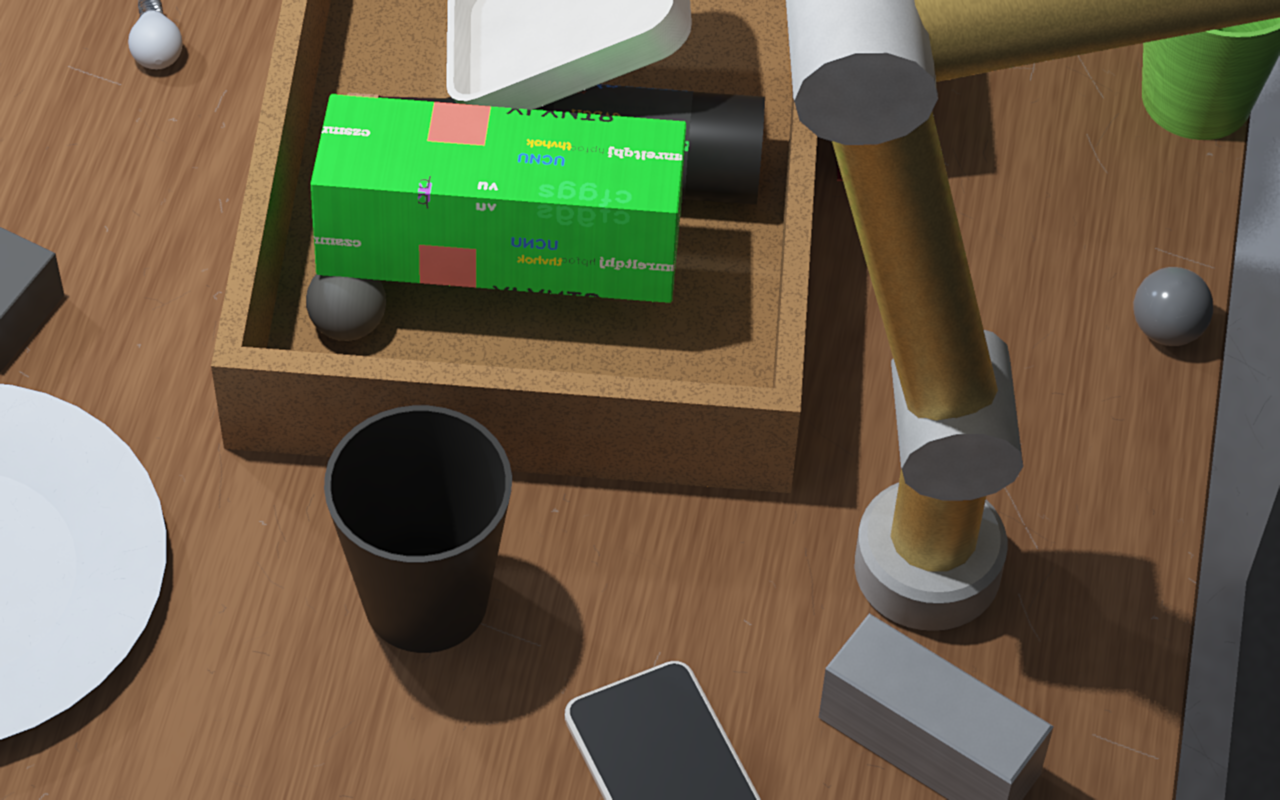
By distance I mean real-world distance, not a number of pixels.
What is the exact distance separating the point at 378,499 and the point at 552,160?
20.4cm

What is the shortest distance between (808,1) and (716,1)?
22.67 inches

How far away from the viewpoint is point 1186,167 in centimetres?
176.2

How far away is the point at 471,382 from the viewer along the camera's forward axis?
5.161 ft

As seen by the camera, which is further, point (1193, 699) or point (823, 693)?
point (1193, 699)

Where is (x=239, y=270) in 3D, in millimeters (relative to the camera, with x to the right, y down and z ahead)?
(-208, -67, 1611)

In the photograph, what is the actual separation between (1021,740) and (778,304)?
311mm

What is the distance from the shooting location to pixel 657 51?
164.9 cm

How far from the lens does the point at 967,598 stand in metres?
1.559

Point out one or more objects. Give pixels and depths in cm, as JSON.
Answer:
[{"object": "ball", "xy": [1173, 306], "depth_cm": 165.7}, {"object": "bulb", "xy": [154, 37], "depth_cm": 176.3}]

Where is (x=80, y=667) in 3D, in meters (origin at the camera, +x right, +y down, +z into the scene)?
(-0.278, 0.133, 1.542)

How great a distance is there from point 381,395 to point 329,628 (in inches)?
4.78

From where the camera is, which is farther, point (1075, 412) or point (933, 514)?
point (1075, 412)

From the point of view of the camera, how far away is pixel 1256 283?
2723 millimetres

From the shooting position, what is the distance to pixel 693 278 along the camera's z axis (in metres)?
1.705

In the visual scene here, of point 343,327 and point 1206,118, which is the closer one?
point 343,327

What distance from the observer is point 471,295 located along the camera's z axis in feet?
5.560

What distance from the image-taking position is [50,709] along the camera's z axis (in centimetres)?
152.5
